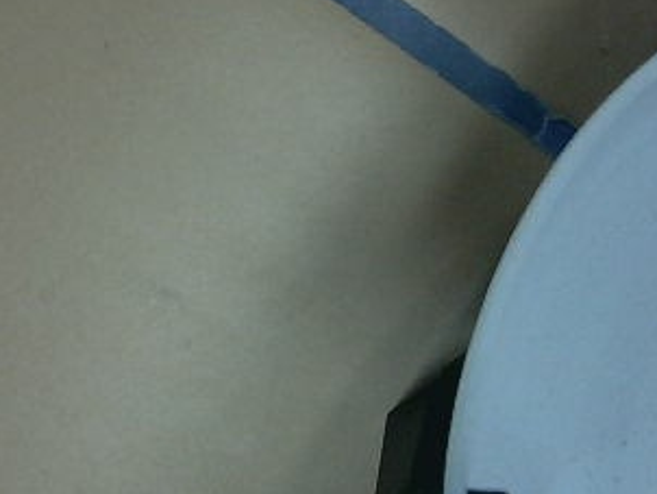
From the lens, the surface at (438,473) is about 17 centimetres away.
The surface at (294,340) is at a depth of 27 centimetres.
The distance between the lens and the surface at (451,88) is 25 centimetres.
